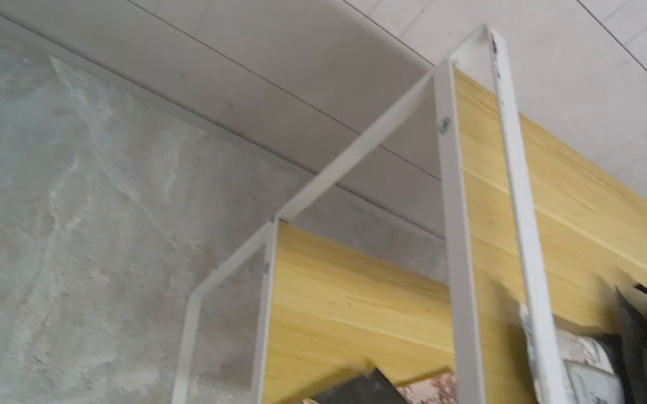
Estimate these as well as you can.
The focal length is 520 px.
From the camera, how far is the spot at pixel (x=301, y=285)? (in cm) Digits only.
34.9

Tell me how far into the scene the spot at pixel (x=333, y=392) sits, measured from the camera. (in cm) Digits only.
32.0

Report the depth value at the spot at pixel (x=559, y=181). (in cm) Digits only.
25.0

What depth would a depth sensor at the camera report for the spot at pixel (x=136, y=283)? (in cm) Digits only.
46.3

